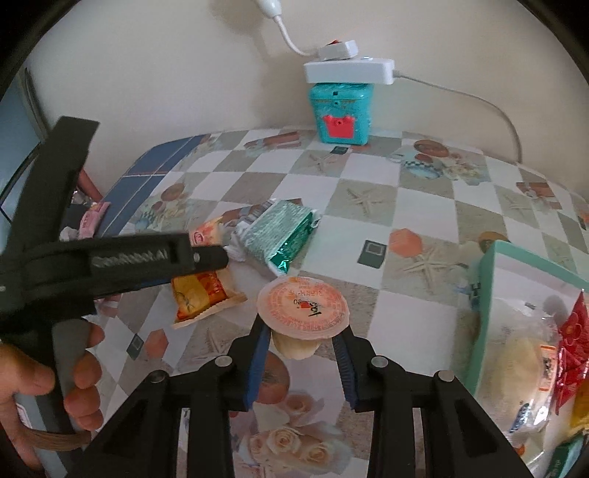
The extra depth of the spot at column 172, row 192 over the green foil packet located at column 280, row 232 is 0.130 meters.
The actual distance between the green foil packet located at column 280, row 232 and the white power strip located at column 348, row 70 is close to 0.220 meters.
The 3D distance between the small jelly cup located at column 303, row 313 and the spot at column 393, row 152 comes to 0.257 meters.
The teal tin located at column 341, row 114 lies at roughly 0.244 meters from the camera.
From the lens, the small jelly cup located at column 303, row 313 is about 0.111 meters away.
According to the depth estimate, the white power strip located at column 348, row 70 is 0.197 meters from the camera.
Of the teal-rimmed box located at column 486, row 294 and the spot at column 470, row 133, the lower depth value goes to the teal-rimmed box located at column 486, row 294.
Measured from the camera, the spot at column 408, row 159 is 0.246 meters away.
